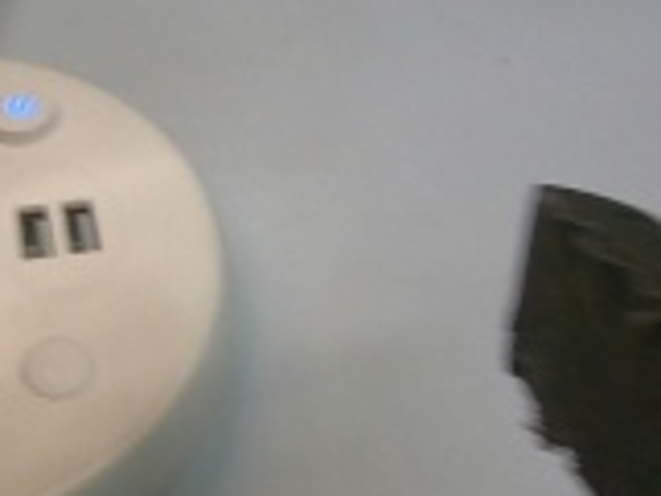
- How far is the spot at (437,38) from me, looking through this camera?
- The estimated depth of the spot at (437,38) from the camera is 27.1 cm.
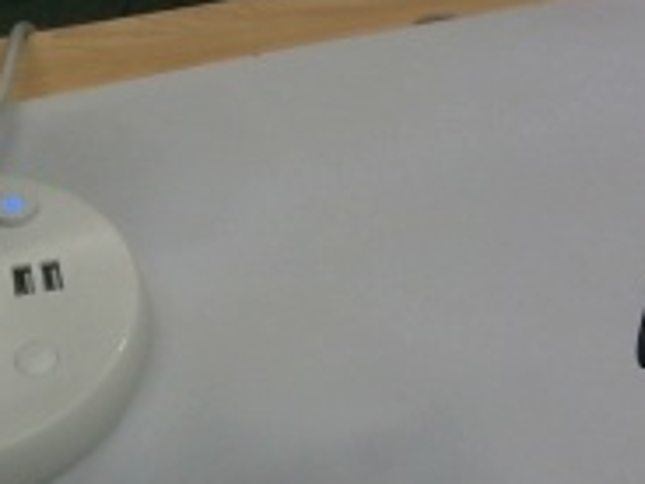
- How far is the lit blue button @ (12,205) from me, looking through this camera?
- The estimated depth of the lit blue button @ (12,205) from the camera is 24.0 cm.
